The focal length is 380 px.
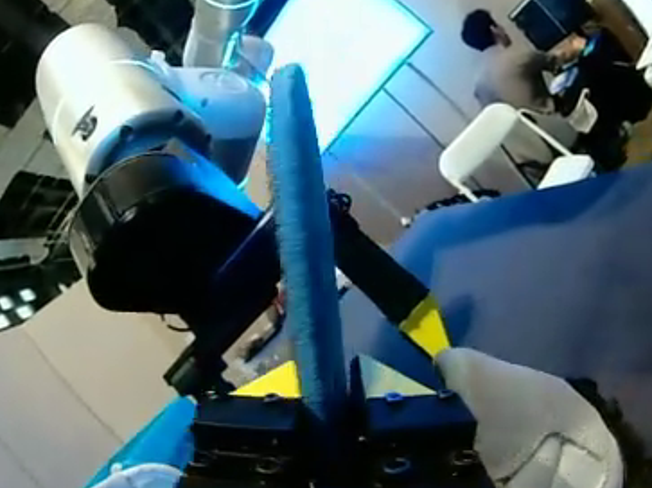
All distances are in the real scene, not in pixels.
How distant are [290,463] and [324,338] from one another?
0.098 ft

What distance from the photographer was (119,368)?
7.281 feet

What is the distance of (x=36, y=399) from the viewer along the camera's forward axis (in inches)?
65.93

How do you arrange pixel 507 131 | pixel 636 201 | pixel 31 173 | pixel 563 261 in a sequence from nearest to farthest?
pixel 636 201 → pixel 563 261 → pixel 507 131 → pixel 31 173

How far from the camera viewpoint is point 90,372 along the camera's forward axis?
209.1cm

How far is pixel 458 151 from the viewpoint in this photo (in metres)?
1.46

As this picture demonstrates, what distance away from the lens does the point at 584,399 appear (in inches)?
3.81

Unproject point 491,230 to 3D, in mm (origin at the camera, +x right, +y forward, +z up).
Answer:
(233, 501, 16)

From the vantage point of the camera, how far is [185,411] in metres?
0.61

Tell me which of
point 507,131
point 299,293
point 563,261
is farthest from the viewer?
point 507,131

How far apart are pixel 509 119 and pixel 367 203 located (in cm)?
94.1

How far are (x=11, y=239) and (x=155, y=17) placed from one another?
4.13 meters

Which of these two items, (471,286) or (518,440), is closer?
(518,440)

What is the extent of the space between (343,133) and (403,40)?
0.67 metres

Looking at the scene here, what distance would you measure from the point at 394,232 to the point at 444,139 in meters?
0.61

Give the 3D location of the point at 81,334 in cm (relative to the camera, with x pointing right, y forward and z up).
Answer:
(-167.0, 217.1, -65.7)

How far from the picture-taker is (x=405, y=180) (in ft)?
6.78

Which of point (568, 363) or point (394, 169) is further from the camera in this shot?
point (394, 169)

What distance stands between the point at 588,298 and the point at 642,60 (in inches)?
58.66

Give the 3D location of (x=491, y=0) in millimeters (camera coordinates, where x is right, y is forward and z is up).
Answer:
(1115, 1992, 1615)

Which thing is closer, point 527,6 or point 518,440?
point 518,440

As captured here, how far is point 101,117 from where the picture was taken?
189 millimetres

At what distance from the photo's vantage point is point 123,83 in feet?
0.67
